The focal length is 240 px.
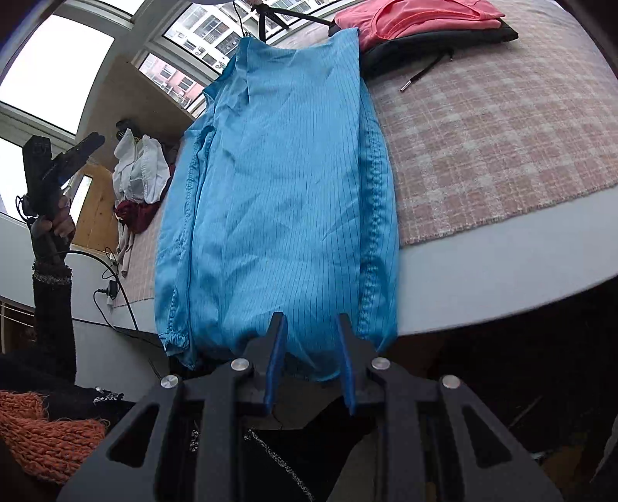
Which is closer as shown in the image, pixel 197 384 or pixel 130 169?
pixel 197 384

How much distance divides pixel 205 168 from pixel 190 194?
0.063m

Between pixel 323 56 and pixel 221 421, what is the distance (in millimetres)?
441

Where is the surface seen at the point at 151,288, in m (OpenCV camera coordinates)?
(-0.368, 0.074, 0.456)

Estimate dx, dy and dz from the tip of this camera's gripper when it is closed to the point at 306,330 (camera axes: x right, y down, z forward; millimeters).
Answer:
(-4, 27, 68)

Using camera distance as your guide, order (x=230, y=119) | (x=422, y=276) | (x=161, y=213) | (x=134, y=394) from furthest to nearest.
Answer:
(x=134, y=394) > (x=161, y=213) > (x=230, y=119) > (x=422, y=276)

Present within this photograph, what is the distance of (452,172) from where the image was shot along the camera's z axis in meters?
0.168

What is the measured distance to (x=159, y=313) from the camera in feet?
1.200

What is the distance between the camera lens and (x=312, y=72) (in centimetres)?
28.8

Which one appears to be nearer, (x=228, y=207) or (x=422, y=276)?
(x=422, y=276)

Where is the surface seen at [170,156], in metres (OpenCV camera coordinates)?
(-0.432, -0.309, 0.594)

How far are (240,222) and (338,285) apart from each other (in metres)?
0.163

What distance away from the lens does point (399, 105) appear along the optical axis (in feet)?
0.695

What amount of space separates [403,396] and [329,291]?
0.129 metres

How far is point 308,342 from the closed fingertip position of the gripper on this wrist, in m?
0.079

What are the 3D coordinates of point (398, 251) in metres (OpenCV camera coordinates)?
(0.072, -0.004, 0.183)

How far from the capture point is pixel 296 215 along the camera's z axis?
0.759ft

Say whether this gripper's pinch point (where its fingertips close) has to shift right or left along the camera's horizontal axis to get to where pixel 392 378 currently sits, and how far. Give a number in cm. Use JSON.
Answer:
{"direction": "right", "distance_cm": 2.7}

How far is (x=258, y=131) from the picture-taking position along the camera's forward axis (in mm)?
320

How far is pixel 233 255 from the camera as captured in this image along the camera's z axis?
0.276 meters

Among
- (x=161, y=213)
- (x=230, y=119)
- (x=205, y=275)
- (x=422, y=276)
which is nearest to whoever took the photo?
(x=422, y=276)

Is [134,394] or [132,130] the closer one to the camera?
[132,130]

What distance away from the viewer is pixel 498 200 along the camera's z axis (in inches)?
5.53

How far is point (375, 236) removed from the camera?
18.7 cm

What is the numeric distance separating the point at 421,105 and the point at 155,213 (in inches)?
26.72

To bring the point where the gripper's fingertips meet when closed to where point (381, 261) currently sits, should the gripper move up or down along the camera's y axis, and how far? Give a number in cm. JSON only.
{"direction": "up", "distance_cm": 3.3}

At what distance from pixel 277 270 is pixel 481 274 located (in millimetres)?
182
